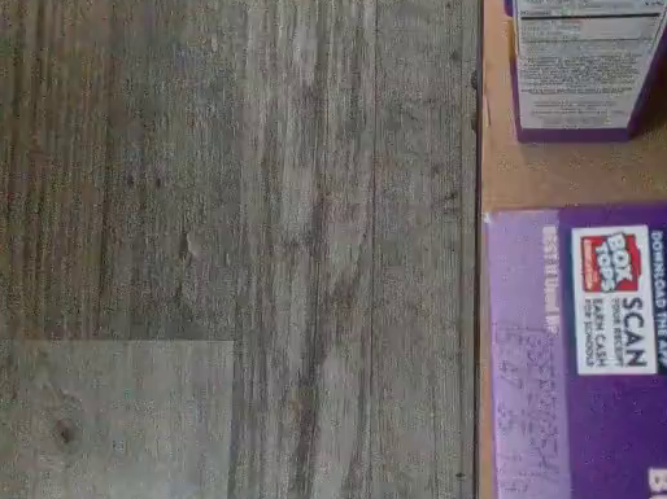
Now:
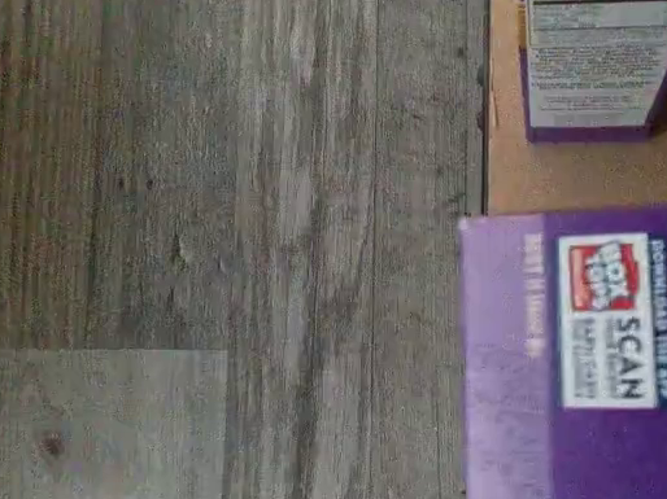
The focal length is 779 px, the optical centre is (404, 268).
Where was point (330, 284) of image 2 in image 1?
[331, 278]
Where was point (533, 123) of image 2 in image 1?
[524, 125]
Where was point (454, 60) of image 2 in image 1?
[450, 64]
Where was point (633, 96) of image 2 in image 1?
[615, 101]
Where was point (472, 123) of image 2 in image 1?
[467, 125]
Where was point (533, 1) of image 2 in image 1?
[521, 17]
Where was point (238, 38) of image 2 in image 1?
[243, 41]
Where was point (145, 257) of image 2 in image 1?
[154, 251]
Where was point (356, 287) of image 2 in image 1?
[356, 280]
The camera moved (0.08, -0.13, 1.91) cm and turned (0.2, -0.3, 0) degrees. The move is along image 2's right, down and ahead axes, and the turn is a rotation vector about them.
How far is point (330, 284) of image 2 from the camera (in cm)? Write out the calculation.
Same point in image 1: (331, 278)
Lens distortion: small
With the camera's turn undone = (331, 278) rotated by (-0.2, 0.3, 0) degrees = (335, 281)
Shift in x = 335 − 330 = 5 px, too small to triangulate
Depth by eye ≈ 40.1 cm
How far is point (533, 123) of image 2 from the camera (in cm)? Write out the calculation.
Same point in image 1: (524, 125)
Lens distortion: small
With the camera's turn undone = (524, 125) rotated by (-0.2, 0.3, 0) degrees = (528, 128)
Shift in x = 528 − 533 = -5 px, too small to triangulate
Depth by eye ≈ 29.6 cm
